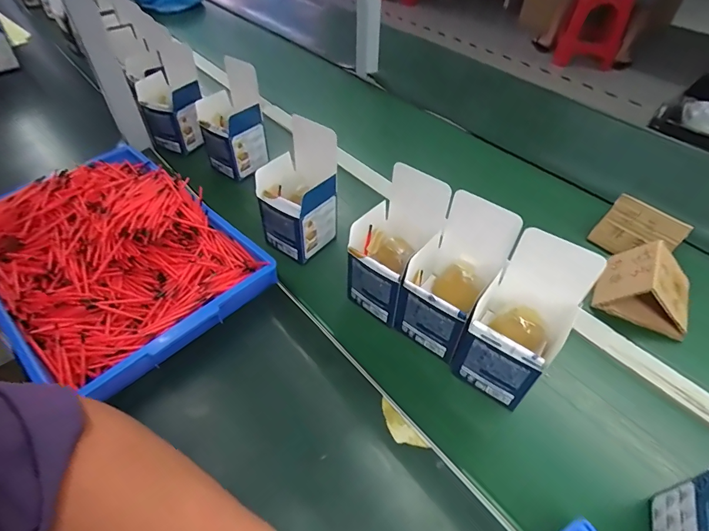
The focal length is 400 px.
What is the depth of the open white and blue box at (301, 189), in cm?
58.8
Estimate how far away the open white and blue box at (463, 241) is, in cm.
47.7
